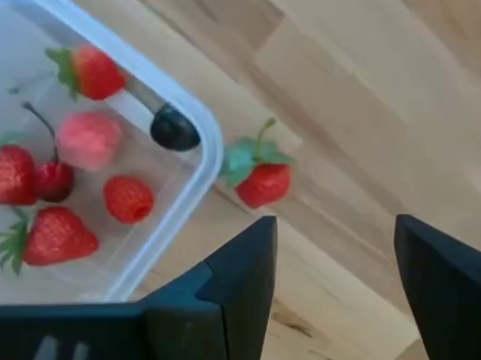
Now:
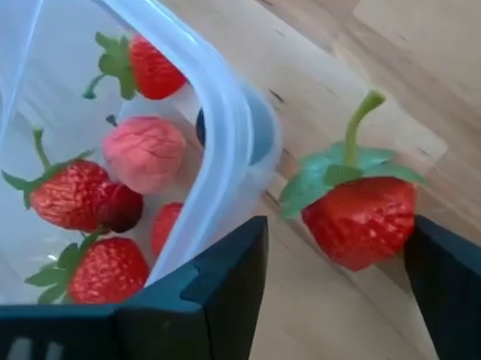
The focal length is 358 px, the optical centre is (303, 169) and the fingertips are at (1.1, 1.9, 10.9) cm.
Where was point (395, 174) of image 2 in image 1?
[283, 161]
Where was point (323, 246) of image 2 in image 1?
[244, 199]
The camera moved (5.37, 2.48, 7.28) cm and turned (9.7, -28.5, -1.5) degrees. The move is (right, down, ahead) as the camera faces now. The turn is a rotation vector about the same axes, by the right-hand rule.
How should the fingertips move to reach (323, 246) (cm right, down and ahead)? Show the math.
Same point in image 1: (244, 199)
Lens distortion: small
With the camera's turn undone = (244, 199) rotated by (-9.7, 28.5, 1.5) degrees = (427, 266)
Parallax in x = 427 - 323 = 104 px
Pixels from centre = 427 - 303 = 124 px
Depth = (focal length × move right - pixels from centre × move ahead) / parallax = (358 × 5.37 - 124 × 7.28) / 104 = (1922.46 - 902.72) / 104 = 1019.74 / 104 = 9.8 cm
Right of the camera = (x - centre x) × depth / focal length = (323 - 303) × 9.8 / 358 = 0.5 cm
Down from the camera = (y - centre y) × depth / focal length = (246 - 169) × 9.8 / 358 = 2.1 cm
From the fingertips = (right, down, depth) - fingertips = (0.5, 2.1, 9.8) - (1.1, 1.9, 10.9) = (-0.6, 0.2, -1.1) cm
Between the fingers? yes
